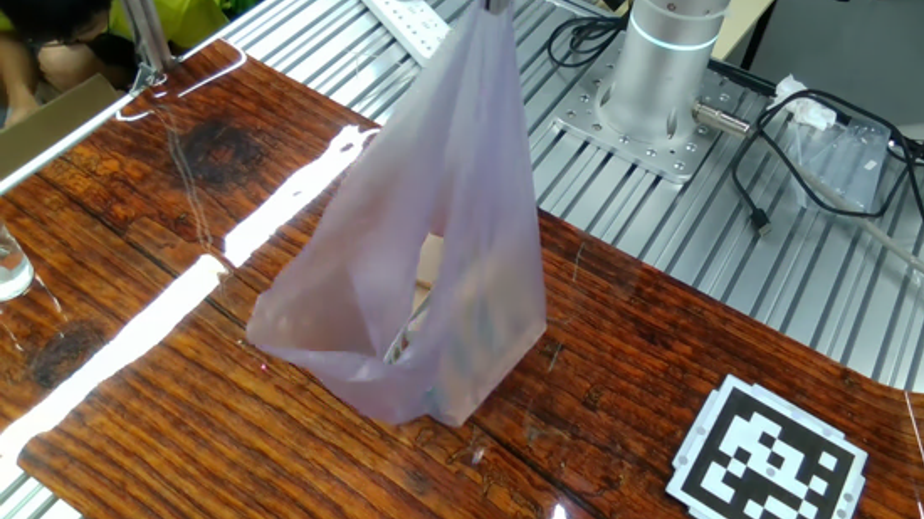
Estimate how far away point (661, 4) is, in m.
0.977
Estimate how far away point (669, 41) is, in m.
1.008
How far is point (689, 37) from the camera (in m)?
1.002
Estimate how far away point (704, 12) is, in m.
0.974
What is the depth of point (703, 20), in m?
0.984
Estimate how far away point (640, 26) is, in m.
1.023
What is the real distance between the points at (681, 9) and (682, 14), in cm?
0.7
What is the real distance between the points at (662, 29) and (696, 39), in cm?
4.7
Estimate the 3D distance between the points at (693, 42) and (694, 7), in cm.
5.5
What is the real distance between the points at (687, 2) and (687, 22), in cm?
2.9
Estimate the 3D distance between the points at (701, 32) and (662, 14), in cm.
5.8
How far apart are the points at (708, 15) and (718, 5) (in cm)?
1.7
